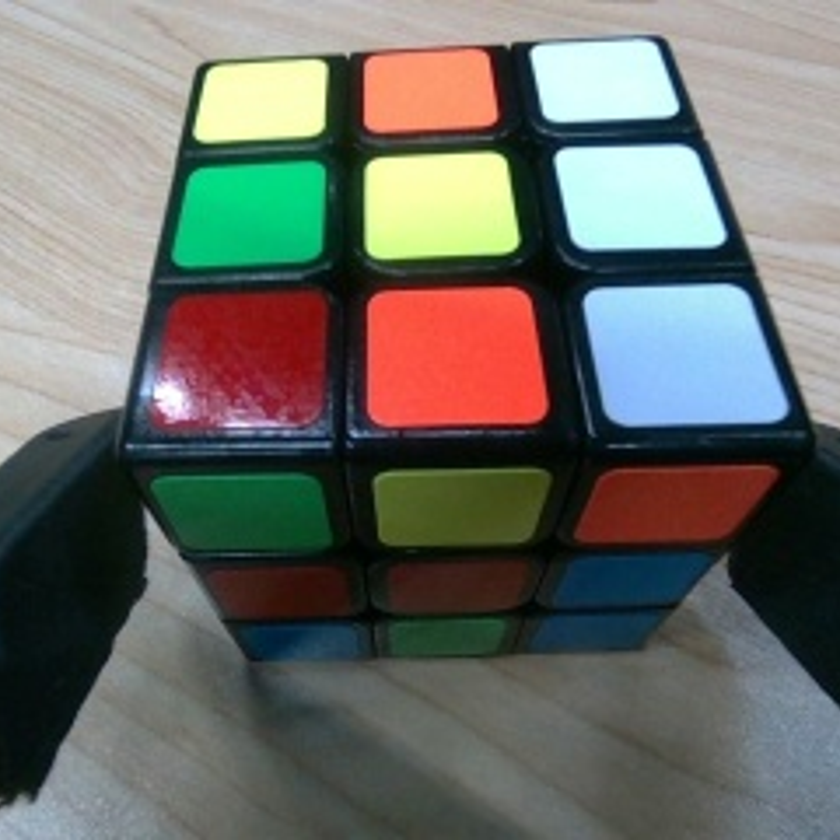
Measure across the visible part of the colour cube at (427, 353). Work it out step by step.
Physical span ≈ 5.2 cm
Opposite edges: (137, 368), (777, 337)
Apparent span = sqrt((777 - 137)^2 + (368 - 337)^2) = 641 px
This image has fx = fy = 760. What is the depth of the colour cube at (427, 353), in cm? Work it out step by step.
Distance = focal length * physical span / apparent span = 760 * 5.2 / 641 = 6.2 cm
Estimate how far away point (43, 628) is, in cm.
6.3
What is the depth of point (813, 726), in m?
0.098
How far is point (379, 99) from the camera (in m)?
0.080
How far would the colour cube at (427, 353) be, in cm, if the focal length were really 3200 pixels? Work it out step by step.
Distance = focal length * physical span / apparent span = 3200 * 5.2 / 641 = 26.0 cm
